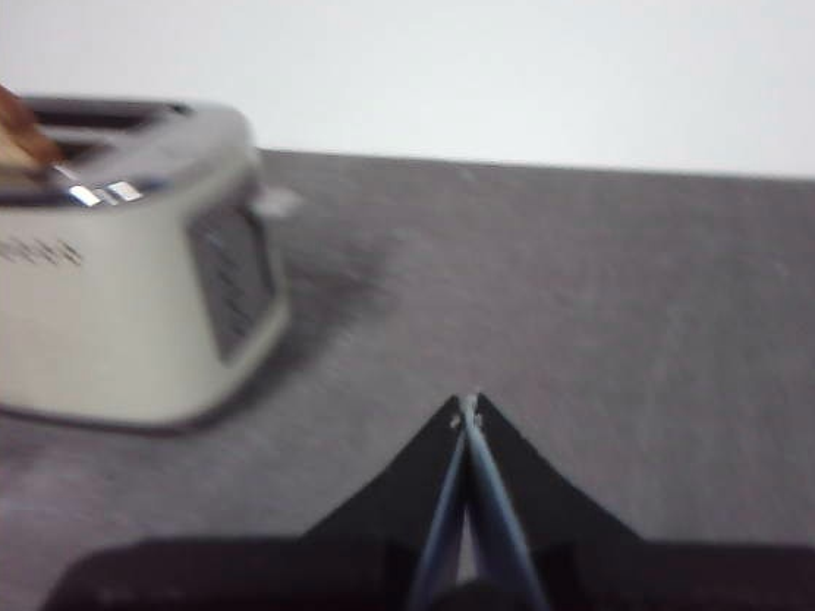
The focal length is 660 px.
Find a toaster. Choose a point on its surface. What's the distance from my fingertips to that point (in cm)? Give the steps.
Where the fingertips would meet: pixel (472, 443), depth ≈ 12.3 cm
Toaster: pixel (126, 289), depth ≈ 36.0 cm
Forward = object depth - fingertip depth = 36.0 - 12.3 = 23.7 cm
Right of the fingertips ≈ -18.5 cm
Down from the fingertips ≈ -2.7 cm
Distance = √(forward² + right² + down²) = √(23.7² + (-18.5)² + (-2.7)²) = 30.2 cm
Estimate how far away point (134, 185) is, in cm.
34.2
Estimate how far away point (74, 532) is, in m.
0.373
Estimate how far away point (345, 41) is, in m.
0.762
